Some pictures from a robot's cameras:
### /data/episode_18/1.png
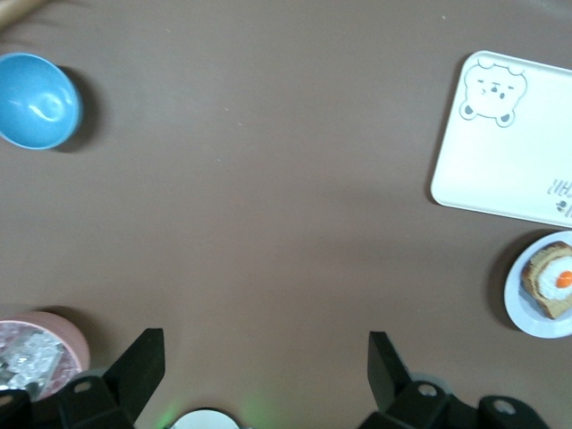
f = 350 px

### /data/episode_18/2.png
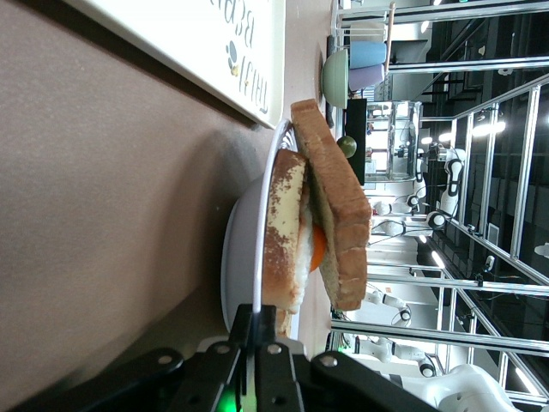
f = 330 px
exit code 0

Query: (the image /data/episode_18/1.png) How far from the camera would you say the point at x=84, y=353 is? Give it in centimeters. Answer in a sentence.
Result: Measured from the camera, the point at x=84, y=353 is 60.0 centimeters away.
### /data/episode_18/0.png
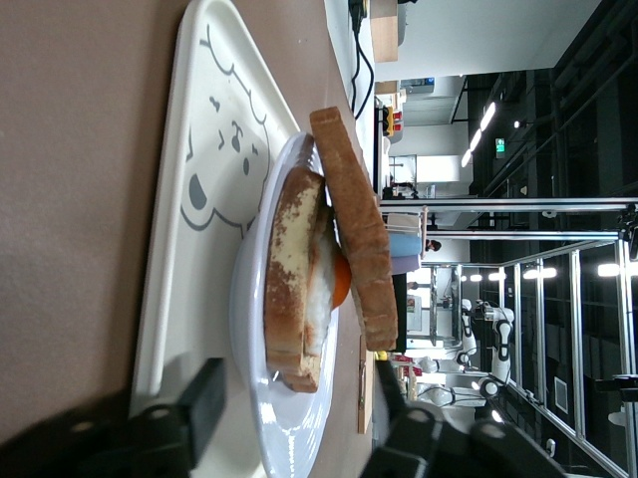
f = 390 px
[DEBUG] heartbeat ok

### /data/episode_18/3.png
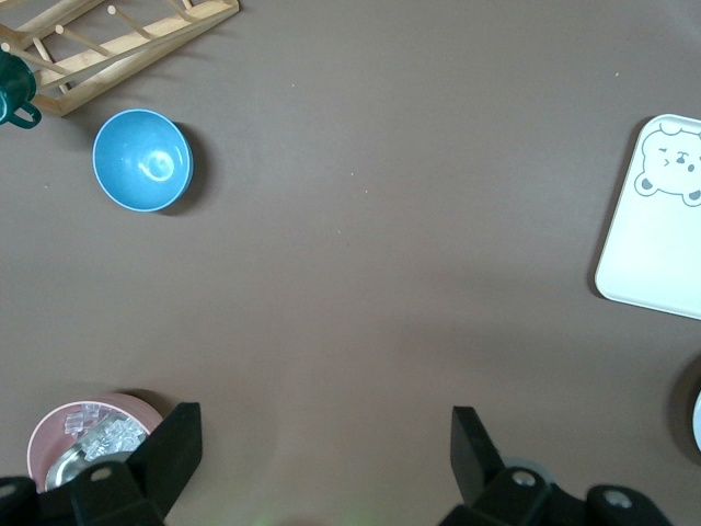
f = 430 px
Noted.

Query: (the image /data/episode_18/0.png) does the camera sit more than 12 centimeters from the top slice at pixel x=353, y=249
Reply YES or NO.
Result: YES
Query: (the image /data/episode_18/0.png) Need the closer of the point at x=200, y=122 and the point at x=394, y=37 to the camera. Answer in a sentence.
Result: For the point at x=200, y=122 versus the point at x=394, y=37, closer to the camera is the point at x=200, y=122.
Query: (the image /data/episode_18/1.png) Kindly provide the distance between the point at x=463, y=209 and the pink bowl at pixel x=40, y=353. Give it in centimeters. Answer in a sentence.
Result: Taking depth into account, the point at x=463, y=209 and the pink bowl at pixel x=40, y=353 are 79.8 centimeters apart.
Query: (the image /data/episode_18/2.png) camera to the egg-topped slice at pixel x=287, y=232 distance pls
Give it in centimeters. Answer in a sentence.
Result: Seen from the camera, the egg-topped slice at pixel x=287, y=232 lies at a depth of 16.9 centimeters.
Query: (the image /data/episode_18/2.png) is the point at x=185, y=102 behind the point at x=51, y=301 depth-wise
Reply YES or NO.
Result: YES
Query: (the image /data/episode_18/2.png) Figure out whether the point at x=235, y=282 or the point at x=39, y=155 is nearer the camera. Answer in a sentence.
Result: Of the point at x=39, y=155 and the point at x=235, y=282, the one in front from the camera's view is the point at x=39, y=155.
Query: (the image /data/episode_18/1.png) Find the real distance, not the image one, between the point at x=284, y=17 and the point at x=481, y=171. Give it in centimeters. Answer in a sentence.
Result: The real-world distance between the point at x=284, y=17 and the point at x=481, y=171 is approximately 43.6 centimeters.
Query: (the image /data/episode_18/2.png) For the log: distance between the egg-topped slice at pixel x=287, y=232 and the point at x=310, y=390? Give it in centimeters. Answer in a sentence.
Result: The point at x=310, y=390 lies at a distance from the egg-topped slice at pixel x=287, y=232 of about 7.8 centimeters.
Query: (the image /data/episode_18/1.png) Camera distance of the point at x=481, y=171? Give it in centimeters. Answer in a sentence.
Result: The z-distance from the camera to the point at x=481, y=171 is 62.9 centimeters.
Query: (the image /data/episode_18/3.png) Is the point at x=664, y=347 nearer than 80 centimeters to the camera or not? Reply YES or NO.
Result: YES
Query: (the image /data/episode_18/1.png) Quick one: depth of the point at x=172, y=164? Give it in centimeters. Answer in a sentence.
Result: The estimated depth of the point at x=172, y=164 from the camera is 59.1 centimeters.
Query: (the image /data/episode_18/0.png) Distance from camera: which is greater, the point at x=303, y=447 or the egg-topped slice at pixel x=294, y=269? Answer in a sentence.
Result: Between the point at x=303, y=447 and the egg-topped slice at pixel x=294, y=269, the more distant from the lens is the point at x=303, y=447.
